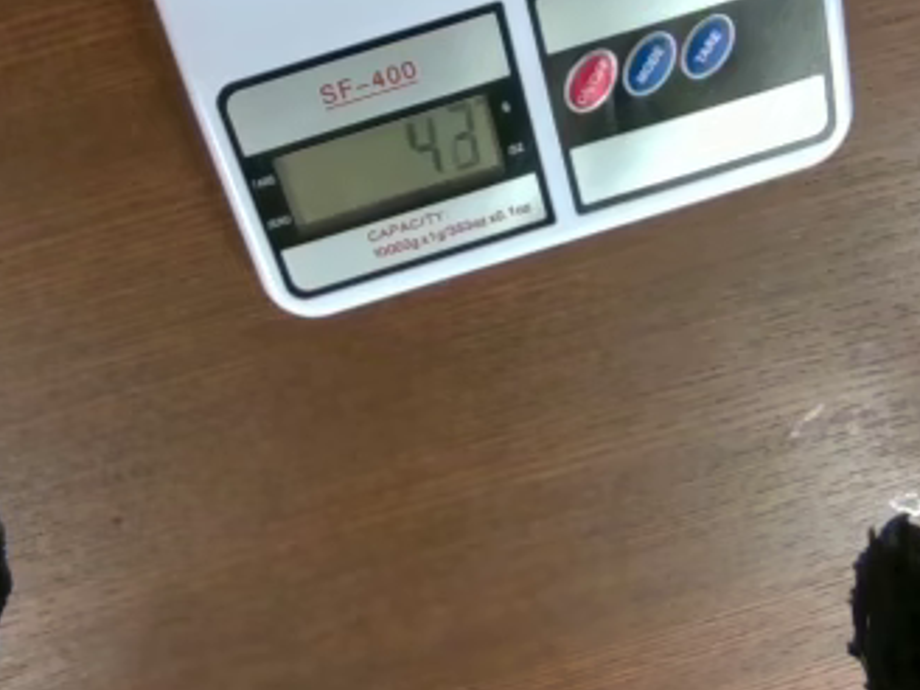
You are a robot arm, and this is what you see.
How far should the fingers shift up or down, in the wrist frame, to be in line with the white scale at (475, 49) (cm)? Moving 2 cm up aligns it.
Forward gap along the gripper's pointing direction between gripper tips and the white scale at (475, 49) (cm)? 14 cm forward.
